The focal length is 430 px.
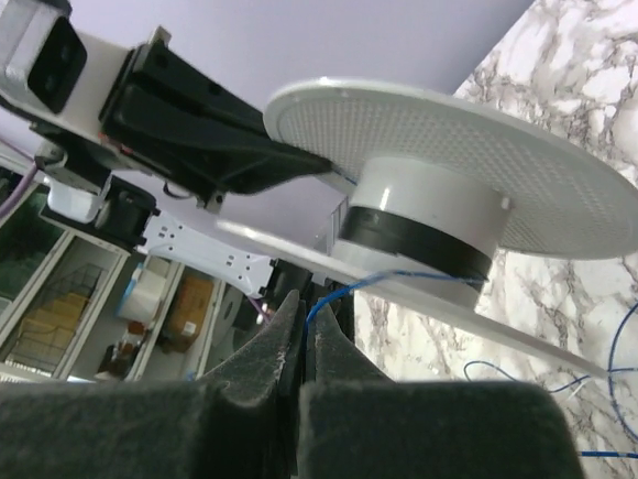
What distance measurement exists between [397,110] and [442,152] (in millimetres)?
30

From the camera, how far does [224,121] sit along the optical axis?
25.8cm

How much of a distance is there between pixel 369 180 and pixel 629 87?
35.3cm

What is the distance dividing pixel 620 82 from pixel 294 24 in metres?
0.492

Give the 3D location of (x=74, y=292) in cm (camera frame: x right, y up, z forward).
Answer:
(-132.7, -28.7, 235.0)

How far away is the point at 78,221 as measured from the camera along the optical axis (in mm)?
566

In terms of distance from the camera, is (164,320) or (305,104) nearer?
(305,104)

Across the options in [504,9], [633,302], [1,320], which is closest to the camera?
[633,302]

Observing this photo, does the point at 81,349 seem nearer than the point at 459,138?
No

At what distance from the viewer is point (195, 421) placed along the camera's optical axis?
0.118ft

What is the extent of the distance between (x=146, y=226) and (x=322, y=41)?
41.7 cm

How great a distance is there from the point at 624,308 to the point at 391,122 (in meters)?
0.271

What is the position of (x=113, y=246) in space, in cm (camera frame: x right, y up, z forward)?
(-28.2, -0.9, 59.9)

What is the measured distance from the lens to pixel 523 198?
0.657ft

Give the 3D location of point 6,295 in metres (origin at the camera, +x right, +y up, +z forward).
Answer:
(-1.565, -0.281, 2.169)

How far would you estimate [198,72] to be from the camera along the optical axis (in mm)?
254

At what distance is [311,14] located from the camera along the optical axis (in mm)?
702

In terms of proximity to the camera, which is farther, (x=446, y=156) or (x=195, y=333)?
(x=195, y=333)

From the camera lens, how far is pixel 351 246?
0.692 ft

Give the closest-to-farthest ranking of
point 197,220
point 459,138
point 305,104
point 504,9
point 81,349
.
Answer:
point 459,138
point 305,104
point 504,9
point 197,220
point 81,349

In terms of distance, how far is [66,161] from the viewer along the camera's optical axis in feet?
1.127

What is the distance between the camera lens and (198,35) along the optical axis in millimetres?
733

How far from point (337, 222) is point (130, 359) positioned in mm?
1937
